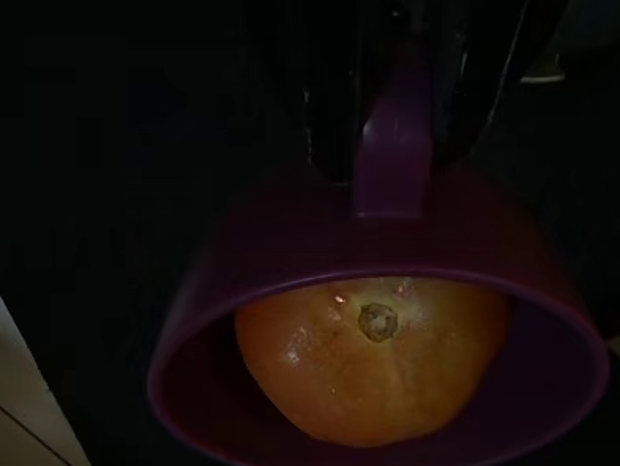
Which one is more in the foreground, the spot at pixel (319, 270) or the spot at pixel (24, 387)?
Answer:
the spot at pixel (319, 270)
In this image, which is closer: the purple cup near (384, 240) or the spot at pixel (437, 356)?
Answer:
the purple cup near (384, 240)
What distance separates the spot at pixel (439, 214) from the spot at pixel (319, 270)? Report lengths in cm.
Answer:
about 2 centimetres
